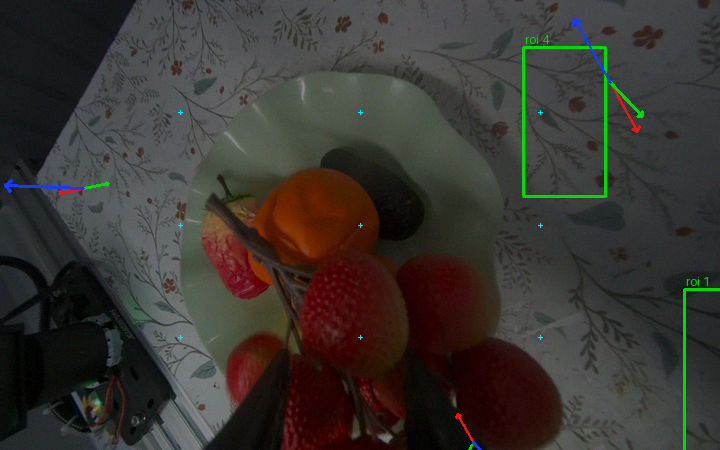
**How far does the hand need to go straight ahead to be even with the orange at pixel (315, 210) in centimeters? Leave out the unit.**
6.3

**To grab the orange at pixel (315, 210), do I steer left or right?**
left

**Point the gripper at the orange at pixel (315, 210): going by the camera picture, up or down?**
up

